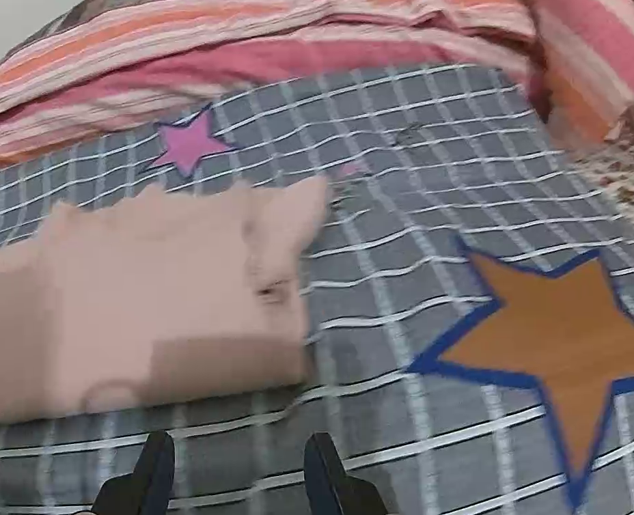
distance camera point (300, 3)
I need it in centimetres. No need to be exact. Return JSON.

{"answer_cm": 52}

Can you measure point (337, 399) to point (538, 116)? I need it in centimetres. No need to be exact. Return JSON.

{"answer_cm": 45}

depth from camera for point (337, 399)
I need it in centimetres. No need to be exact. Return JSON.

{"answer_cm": 20}

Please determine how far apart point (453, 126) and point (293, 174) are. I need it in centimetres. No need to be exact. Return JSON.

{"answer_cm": 20}

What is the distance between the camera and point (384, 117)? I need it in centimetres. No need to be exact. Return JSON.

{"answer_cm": 47}

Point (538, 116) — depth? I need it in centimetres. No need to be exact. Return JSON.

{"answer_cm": 45}

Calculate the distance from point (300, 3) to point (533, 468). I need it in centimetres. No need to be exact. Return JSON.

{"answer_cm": 59}

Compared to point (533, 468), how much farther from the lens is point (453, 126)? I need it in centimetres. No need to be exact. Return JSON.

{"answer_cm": 28}

